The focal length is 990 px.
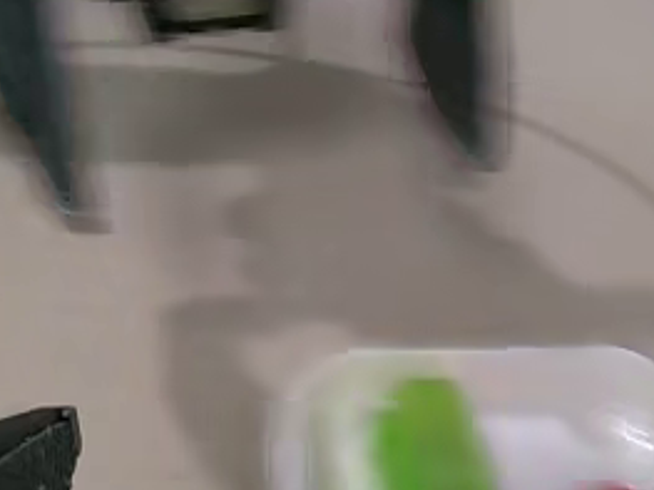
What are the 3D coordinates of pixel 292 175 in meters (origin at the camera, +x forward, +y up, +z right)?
(0.311, 0.021, -0.011)

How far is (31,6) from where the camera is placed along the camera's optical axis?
0.648 feet

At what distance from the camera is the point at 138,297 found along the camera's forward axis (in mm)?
261

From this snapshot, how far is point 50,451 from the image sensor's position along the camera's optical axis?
0.092 m

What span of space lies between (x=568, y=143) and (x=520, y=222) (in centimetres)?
5.2

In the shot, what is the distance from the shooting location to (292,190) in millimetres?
305

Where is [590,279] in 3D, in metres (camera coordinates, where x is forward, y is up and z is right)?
(0.275, -0.010, 0.074)

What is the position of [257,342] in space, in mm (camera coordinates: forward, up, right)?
(249, -25, -18)

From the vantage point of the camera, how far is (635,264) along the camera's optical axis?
282mm

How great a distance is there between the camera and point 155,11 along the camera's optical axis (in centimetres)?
25.4

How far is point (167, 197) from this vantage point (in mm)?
300

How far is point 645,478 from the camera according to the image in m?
0.216

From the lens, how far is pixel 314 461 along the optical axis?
21.4 cm
